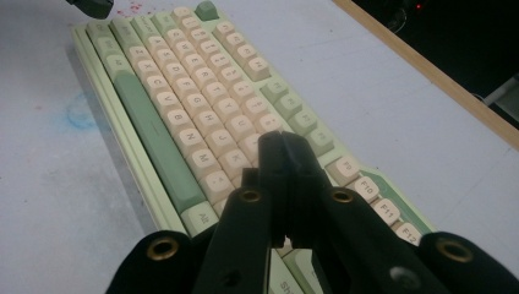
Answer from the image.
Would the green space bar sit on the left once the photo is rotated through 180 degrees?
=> no
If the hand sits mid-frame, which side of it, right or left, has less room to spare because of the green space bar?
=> left
